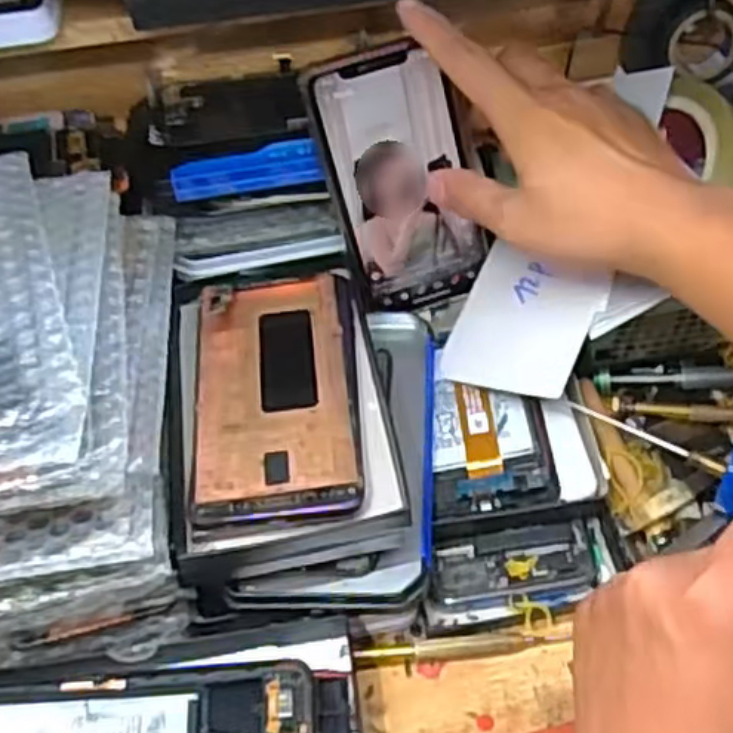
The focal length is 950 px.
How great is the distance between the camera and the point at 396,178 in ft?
1.633

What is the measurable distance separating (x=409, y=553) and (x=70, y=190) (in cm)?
22.6

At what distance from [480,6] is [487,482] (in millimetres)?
288

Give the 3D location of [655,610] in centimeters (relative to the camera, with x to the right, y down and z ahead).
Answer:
(9.9, 8.3, 32.2)

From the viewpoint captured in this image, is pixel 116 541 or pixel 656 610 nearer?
pixel 656 610

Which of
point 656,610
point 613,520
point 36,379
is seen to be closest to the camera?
point 656,610

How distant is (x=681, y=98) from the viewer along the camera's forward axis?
1.676 ft

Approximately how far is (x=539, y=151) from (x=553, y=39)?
7.47 inches

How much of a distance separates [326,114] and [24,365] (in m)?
0.198

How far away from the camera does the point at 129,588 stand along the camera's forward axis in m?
0.393

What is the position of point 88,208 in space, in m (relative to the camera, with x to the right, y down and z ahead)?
(-0.126, -0.072, 0.439)

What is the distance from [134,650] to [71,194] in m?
0.205

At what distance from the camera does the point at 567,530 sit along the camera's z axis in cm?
46.8

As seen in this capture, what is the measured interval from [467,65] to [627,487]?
22.3 centimetres

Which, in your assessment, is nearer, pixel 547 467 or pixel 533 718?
pixel 533 718

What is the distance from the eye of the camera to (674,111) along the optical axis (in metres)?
0.513

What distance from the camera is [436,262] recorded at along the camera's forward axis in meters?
0.527

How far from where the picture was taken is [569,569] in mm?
457

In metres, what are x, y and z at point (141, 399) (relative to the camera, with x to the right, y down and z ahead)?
(-0.094, 0.013, 0.409)

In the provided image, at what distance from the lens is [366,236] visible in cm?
51.1

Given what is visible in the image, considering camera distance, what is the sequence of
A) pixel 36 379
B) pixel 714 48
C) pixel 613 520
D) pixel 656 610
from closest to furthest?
1. pixel 656 610
2. pixel 36 379
3. pixel 613 520
4. pixel 714 48

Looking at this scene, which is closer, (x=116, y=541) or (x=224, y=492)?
(x=116, y=541)

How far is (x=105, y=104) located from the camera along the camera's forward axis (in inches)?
21.16
